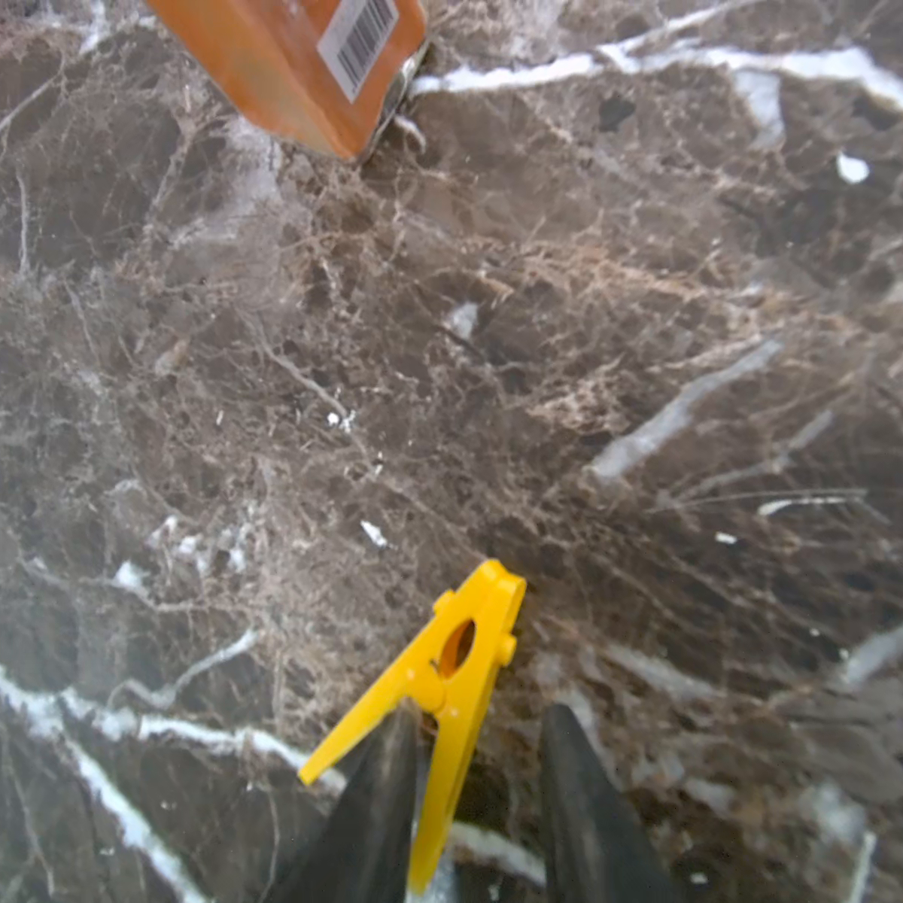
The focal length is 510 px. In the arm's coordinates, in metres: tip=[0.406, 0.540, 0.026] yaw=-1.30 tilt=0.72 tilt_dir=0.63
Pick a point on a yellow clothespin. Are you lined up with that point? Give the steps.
Yellow clothespin: pixel (452, 673)
Where the gripper would land if it went straight down: (477, 738)
Error right in the image ≈ -0.004 m
Error up in the image ≈ 0.012 m
Image right, in the arm's axes = (cos(yaw), sin(yaw)) = (cos(-1.30), sin(-1.30)) = (0.267, -0.964)
Image up, in the arm's axes = (-sin(yaw), cos(yaw)) = (0.964, 0.267)
Move = error right × image right + error up × image up = -0.004 × (0.267, -0.964) + 0.012 × (0.964, 0.267) = (0.011, 0.007) m
Target = tip + move = (0.406, 0.540) + (0.011, 0.007) = (0.417, 0.547) m
Length of the move = √(0.011² + 0.007²) = 0.013 m
Lined up (within 0.02 m)? 0.013 < 0.02, so yes
